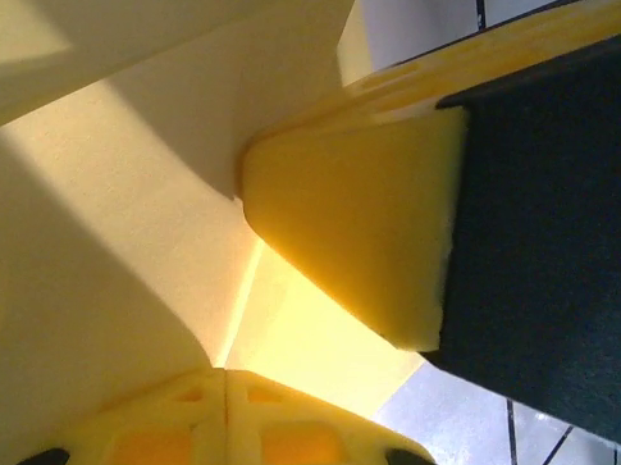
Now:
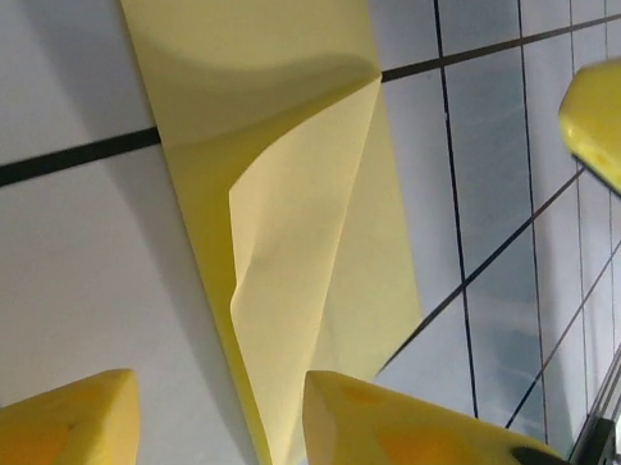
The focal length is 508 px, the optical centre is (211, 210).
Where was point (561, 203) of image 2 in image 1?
out of view
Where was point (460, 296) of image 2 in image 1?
hidden
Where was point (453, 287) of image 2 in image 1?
hidden
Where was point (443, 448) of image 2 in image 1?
on the gripper
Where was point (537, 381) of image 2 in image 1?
hidden
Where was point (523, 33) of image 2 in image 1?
out of view
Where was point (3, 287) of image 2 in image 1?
out of view
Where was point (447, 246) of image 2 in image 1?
hidden
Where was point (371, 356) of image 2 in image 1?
hidden
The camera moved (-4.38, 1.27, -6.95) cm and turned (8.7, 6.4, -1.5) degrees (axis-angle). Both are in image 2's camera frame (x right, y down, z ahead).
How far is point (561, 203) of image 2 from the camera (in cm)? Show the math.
Same point in image 1: out of view, so can't triangulate
Depth ~ 33.1 cm
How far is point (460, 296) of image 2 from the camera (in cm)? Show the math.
Same point in image 1: hidden, so can't triangulate
Depth ~ 22.8 cm
